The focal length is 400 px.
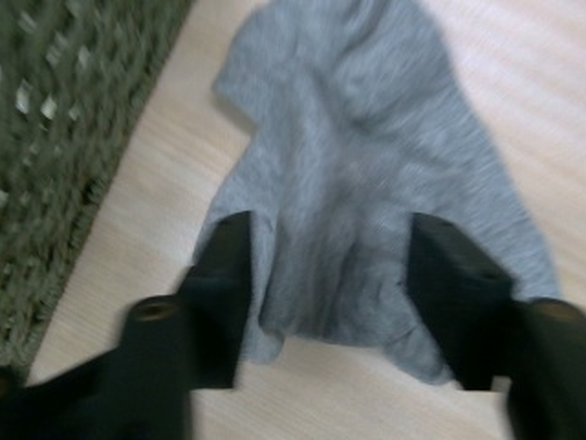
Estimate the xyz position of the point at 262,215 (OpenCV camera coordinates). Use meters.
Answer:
(-0.010, -0.002, 0.133)

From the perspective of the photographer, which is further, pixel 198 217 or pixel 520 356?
pixel 198 217

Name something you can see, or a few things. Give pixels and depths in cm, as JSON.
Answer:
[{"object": "grey sock", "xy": [365, 184], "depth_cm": 12.7}, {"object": "green woven basket", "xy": [19, 184], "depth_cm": 10.8}]

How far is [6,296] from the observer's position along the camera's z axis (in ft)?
0.422

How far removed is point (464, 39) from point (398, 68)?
1.55 inches

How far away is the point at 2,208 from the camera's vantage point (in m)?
0.107

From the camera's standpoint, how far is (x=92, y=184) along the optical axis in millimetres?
144

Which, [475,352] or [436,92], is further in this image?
[436,92]

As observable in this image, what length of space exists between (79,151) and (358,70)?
0.090 m

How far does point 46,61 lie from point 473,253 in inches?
4.23

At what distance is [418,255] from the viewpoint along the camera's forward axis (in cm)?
9.2

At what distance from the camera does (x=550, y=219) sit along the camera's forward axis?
13.9 centimetres

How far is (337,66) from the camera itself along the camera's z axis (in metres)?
0.118

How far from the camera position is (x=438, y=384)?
0.472ft

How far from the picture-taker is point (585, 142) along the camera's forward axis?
0.438 ft

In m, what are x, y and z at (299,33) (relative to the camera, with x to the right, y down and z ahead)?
(0.002, -0.055, 0.117)

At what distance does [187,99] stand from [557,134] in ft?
0.430

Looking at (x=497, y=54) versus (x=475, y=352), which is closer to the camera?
(x=475, y=352)
